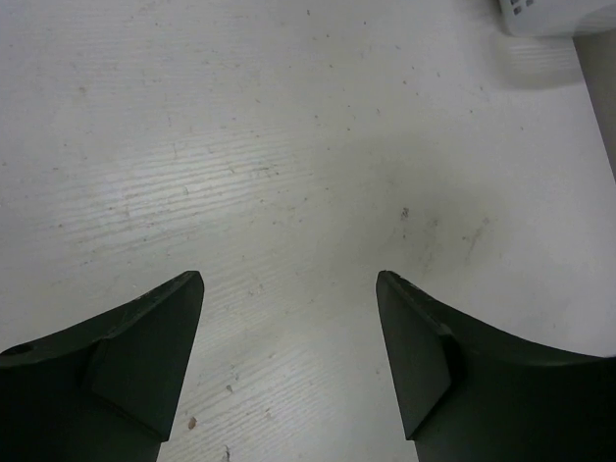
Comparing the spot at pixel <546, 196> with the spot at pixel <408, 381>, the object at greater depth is the spot at pixel <546, 196>.
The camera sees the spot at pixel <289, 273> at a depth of 23.3 cm.
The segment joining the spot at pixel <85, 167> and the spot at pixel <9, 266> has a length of 5.6 cm.
